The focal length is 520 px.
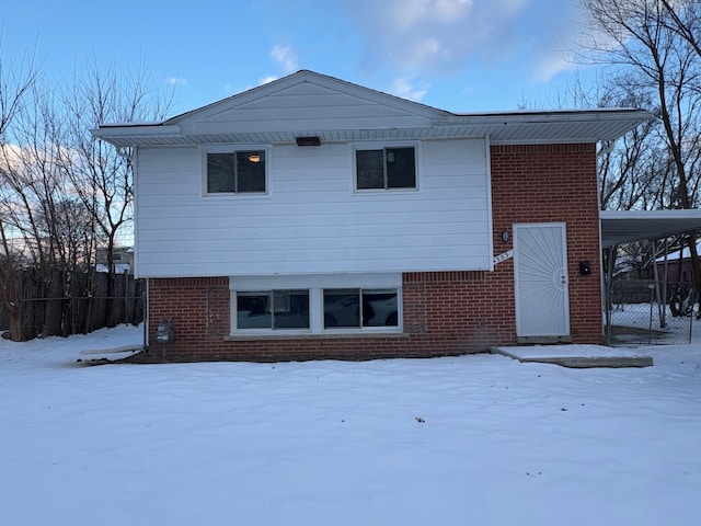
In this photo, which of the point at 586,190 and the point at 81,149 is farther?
the point at 81,149

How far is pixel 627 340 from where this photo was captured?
1133 cm

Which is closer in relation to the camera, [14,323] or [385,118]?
[385,118]

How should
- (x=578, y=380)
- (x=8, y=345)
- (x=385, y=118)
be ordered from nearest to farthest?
(x=578, y=380) → (x=385, y=118) → (x=8, y=345)

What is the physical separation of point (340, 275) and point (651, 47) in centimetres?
1277

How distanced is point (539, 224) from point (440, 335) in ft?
8.89

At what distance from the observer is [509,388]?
639 centimetres

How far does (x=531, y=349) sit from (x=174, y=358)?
6.17m

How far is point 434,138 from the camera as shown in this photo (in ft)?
30.0

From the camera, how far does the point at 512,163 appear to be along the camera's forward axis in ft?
31.1

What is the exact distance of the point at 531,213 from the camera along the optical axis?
9469 millimetres

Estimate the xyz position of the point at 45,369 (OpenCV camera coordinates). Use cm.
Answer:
(-515, 180, 880)

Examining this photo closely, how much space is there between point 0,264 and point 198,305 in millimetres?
6270

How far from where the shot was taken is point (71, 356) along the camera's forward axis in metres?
10.6

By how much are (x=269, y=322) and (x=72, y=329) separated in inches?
288

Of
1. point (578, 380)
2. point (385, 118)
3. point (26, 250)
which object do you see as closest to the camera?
point (578, 380)

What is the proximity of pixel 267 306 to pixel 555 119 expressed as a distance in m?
5.91

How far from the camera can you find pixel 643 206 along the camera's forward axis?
75.0ft

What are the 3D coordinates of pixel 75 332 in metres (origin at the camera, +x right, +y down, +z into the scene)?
(-7.36, 1.86, 13.92)

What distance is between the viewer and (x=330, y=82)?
354 inches

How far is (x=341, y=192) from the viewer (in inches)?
361

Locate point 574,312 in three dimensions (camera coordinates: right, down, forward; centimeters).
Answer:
(402, 90, 936)

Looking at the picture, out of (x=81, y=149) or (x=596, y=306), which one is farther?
(x=81, y=149)
